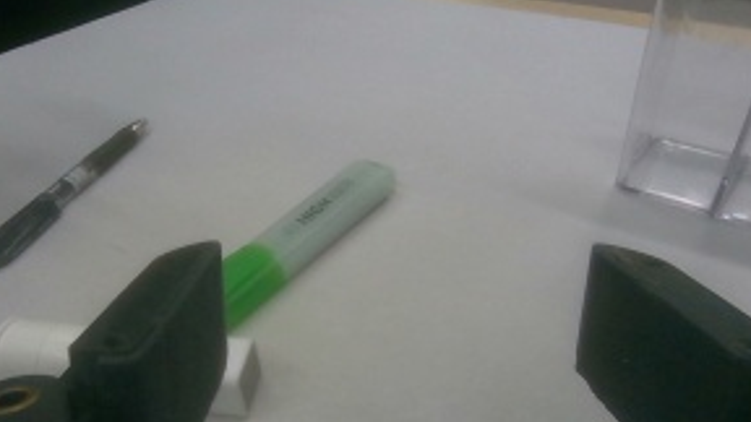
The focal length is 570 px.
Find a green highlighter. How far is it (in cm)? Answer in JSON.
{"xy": [262, 267], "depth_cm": 22.5}
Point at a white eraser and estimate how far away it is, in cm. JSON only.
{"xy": [27, 350], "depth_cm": 18.7}
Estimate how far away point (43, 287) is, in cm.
24.8
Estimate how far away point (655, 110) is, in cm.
23.8
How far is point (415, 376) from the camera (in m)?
0.193
